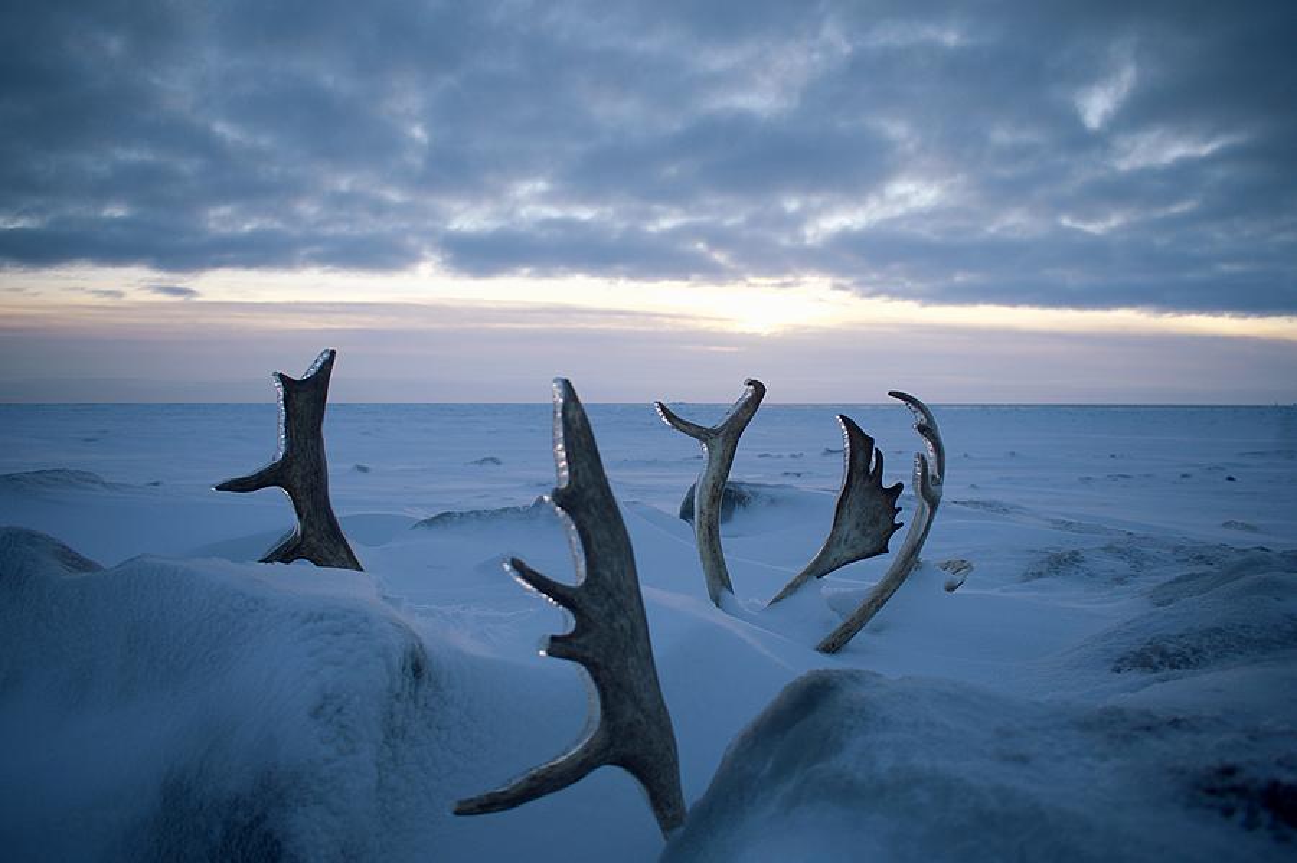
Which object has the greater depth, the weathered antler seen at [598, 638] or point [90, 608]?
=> point [90, 608]
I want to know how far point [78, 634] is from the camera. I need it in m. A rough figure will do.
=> 1.22 m
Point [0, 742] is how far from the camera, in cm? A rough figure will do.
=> 113 cm
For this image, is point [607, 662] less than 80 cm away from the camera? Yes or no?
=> no
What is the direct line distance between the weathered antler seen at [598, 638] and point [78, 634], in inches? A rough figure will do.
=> 29 in
